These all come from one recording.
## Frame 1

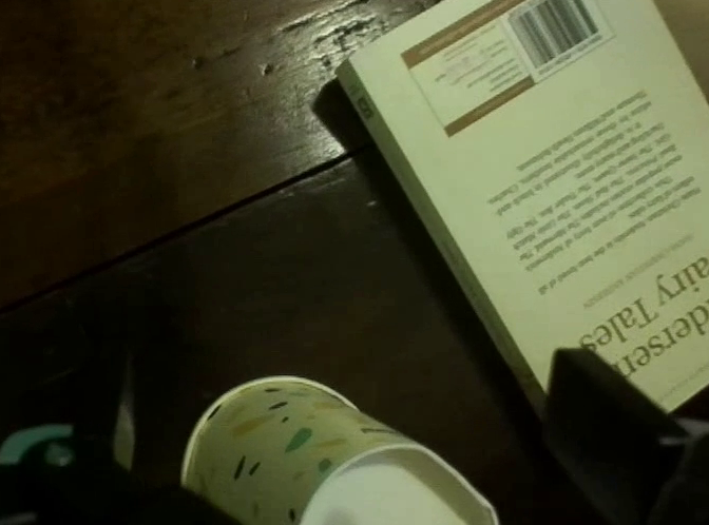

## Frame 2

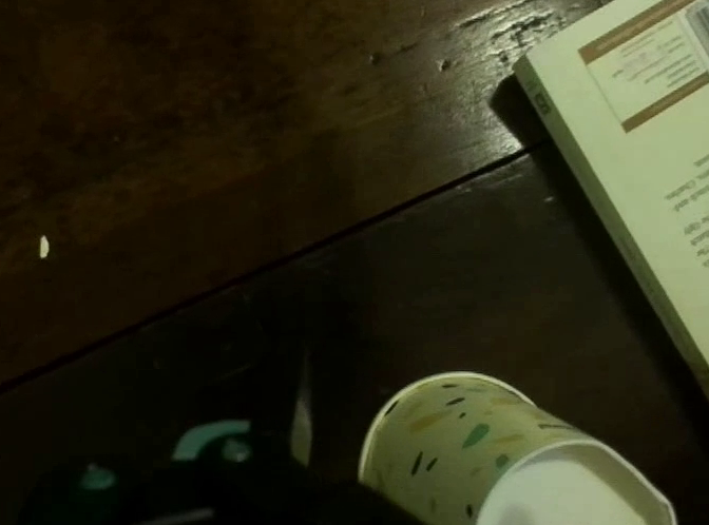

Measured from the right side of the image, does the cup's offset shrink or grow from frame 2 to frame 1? Grow.
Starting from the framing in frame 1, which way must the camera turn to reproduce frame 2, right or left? Left.
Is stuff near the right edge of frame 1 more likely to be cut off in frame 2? Yes.
